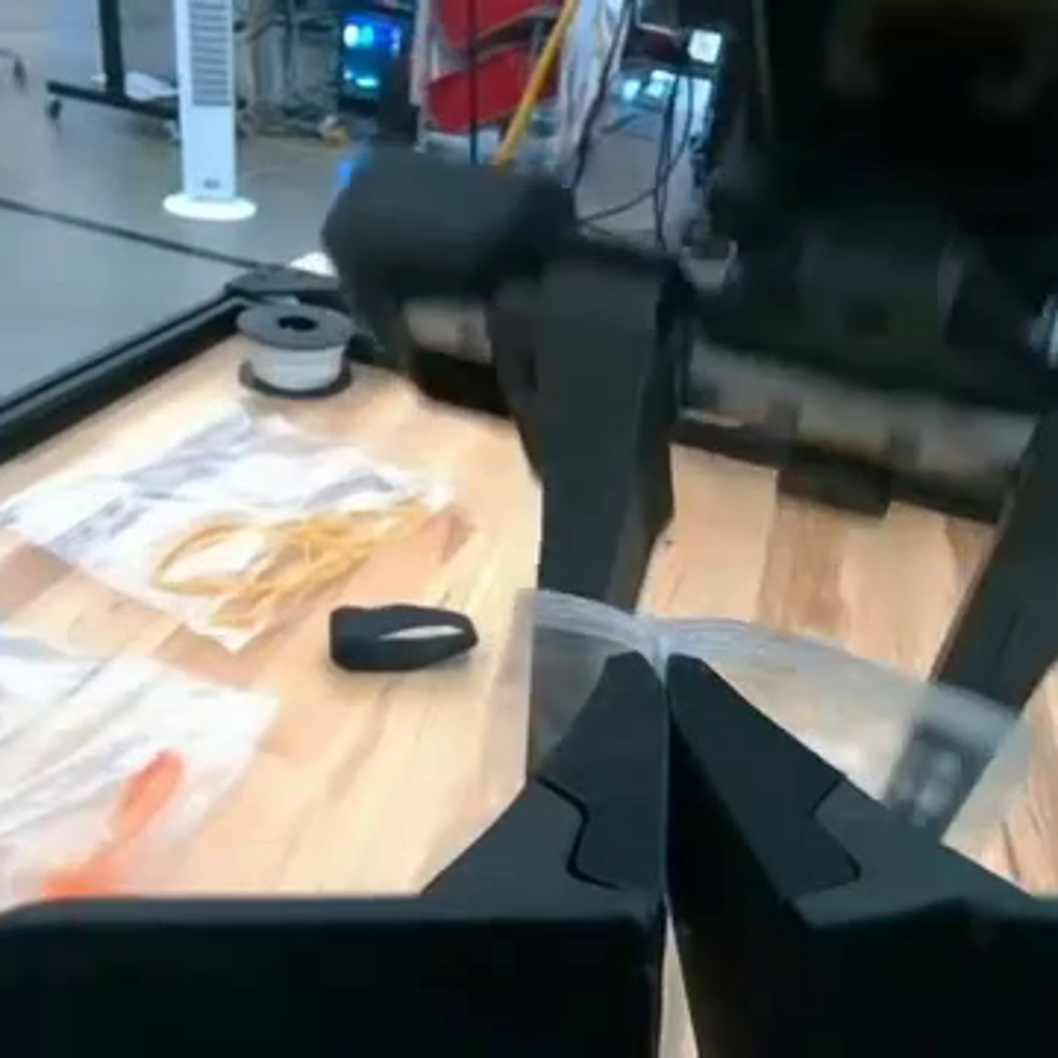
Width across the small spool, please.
0.056 meters.
